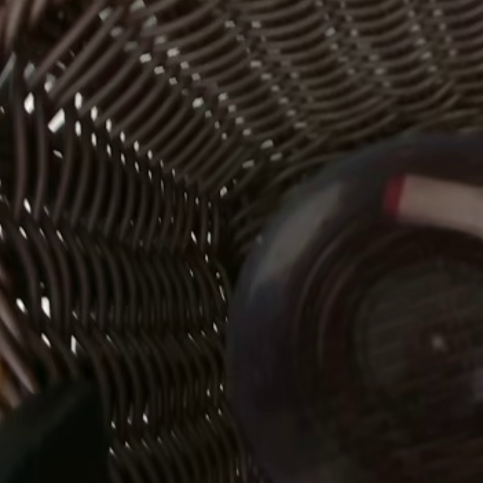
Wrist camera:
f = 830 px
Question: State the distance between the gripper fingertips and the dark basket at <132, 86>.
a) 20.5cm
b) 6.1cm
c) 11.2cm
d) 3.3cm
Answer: c

